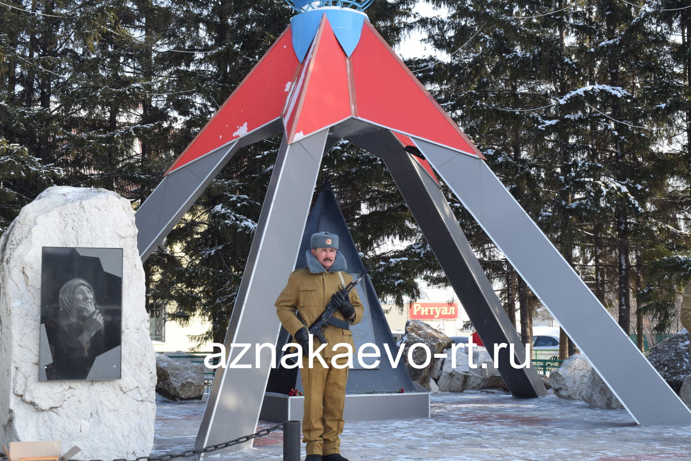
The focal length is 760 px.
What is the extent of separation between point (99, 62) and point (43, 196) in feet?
38.4

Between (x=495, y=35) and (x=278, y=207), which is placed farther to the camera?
(x=495, y=35)

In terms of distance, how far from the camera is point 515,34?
58.2 ft

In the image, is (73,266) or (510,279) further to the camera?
(510,279)

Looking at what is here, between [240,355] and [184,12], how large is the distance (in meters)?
13.9

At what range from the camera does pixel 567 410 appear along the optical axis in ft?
34.5

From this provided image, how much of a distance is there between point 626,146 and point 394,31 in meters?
6.66

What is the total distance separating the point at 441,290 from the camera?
2099 centimetres

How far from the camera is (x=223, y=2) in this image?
18.7 m

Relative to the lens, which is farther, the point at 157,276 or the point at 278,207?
the point at 157,276

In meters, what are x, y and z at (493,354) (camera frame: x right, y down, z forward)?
(2.29, 1.92, 11.76)

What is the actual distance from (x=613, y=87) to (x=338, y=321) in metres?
12.9

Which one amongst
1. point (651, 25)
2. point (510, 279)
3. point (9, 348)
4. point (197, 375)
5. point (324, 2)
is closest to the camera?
point (9, 348)

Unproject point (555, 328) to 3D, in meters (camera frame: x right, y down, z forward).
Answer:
(11.87, 5.53, 42.80)

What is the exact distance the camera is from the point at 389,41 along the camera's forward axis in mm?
20156

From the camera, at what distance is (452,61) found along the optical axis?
19566 millimetres

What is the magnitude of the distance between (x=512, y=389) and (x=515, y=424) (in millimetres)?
3335

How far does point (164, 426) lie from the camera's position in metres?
8.94

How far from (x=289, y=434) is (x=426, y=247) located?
13.0 metres

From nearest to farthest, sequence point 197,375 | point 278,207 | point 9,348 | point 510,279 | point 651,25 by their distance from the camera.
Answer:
1. point 9,348
2. point 278,207
3. point 197,375
4. point 651,25
5. point 510,279

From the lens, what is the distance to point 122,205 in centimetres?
694

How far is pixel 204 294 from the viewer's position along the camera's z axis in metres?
17.8

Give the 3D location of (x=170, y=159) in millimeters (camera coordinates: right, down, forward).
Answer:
(-3781, -1528, 16468)
